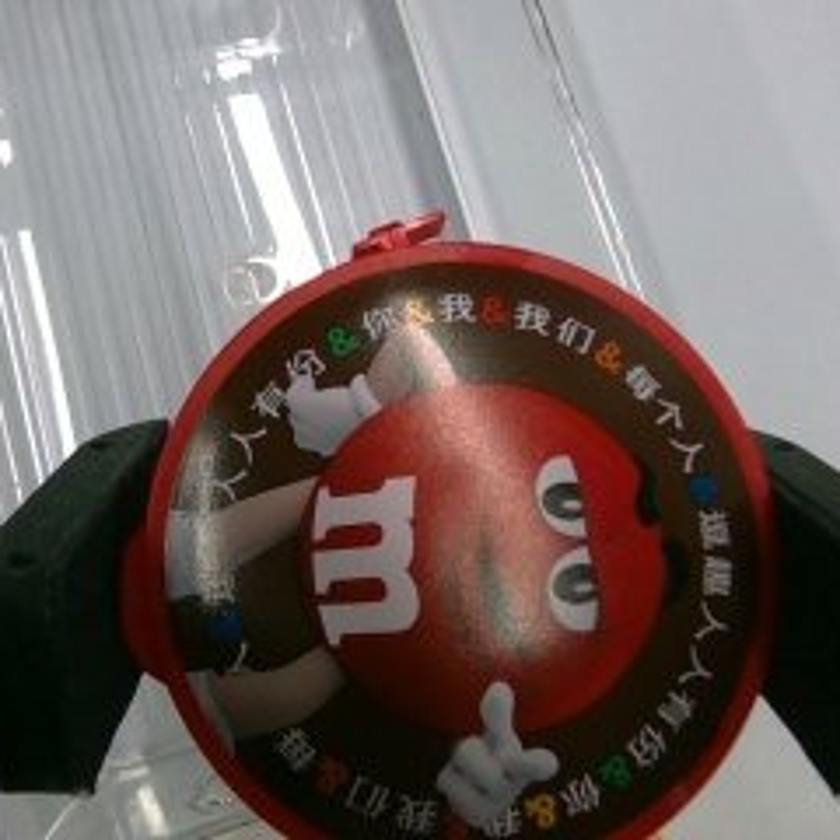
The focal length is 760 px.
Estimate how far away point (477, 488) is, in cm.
7.6
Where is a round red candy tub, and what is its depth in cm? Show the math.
Pixel: (449, 544)
Opposite edges: (145, 526), (768, 526)
Size in pixels = 768 - 145 = 623 px
Actual size ≈ 6.3 cm
Depth = focal length × actual size / size in pixels = 760 × 6.3 / 623 = 7.7 cm
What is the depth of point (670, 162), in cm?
26.6
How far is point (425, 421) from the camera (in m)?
0.08
